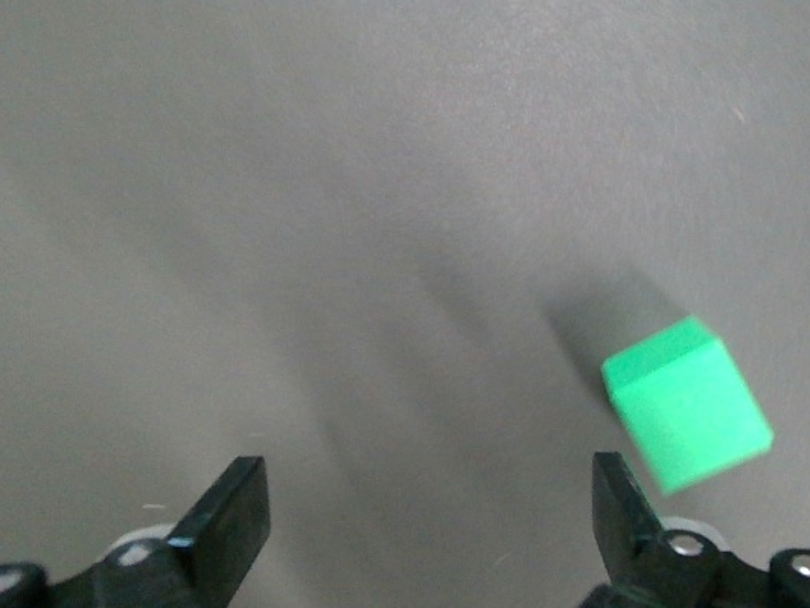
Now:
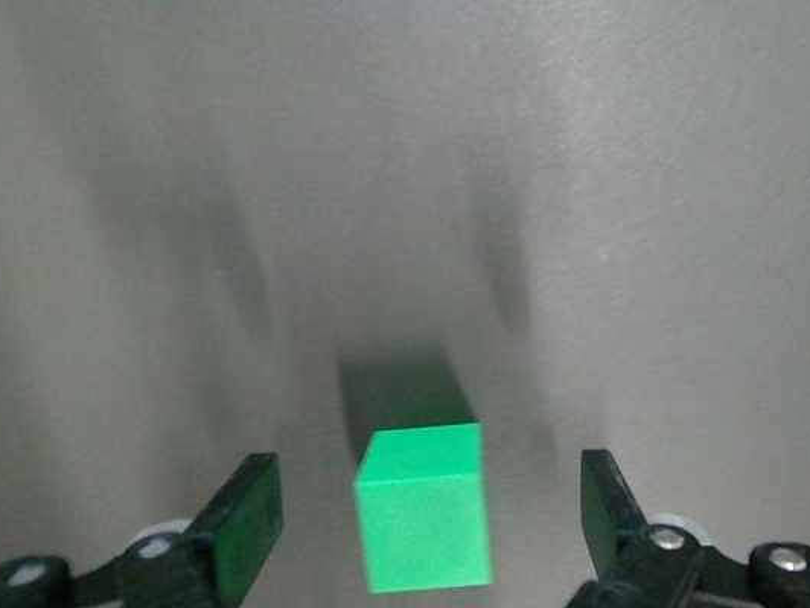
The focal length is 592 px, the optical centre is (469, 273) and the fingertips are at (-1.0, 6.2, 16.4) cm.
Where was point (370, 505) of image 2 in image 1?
[638, 403]
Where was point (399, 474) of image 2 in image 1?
[650, 370]
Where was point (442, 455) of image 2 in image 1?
[678, 344]
